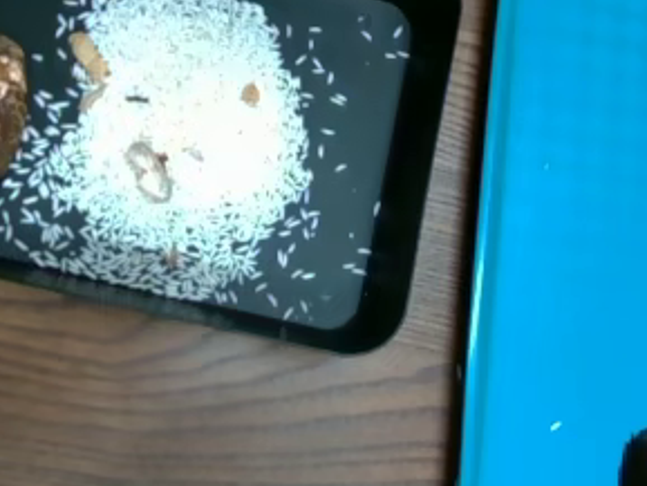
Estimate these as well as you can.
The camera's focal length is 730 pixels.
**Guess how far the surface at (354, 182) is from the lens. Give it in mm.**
That's 349 mm.

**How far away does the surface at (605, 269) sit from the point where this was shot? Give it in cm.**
37.2 cm or so.

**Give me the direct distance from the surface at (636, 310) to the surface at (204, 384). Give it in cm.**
It comes to 21.5 cm.

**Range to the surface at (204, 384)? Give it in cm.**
33.1 cm or so.

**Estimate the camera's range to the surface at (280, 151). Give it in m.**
Maybe 0.342 m.

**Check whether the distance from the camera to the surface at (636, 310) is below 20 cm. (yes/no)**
no

